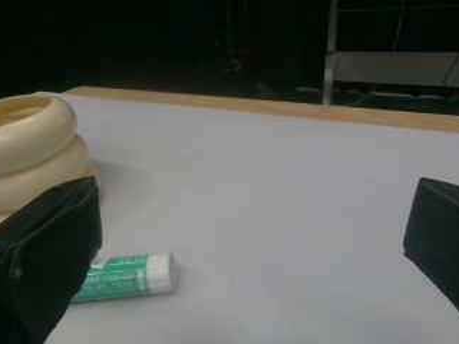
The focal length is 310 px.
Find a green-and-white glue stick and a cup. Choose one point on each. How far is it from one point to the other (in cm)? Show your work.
Green-and-white glue stick: pixel (124, 275), depth: about 19.3 cm
Cup: pixel (10, 154), depth: about 21.6 cm
Difference in the image plane: about 11.6 cm
Depth difference = 21.6 - 19.3 = 2.3 cm
Distance = sqrt(difference in the image plane^2 + depth difference^2) = sqrt(11.6^2 + 2.3^2) = 11.8 cm
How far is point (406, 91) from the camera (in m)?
1.820
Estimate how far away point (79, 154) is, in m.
0.263
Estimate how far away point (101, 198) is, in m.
0.302
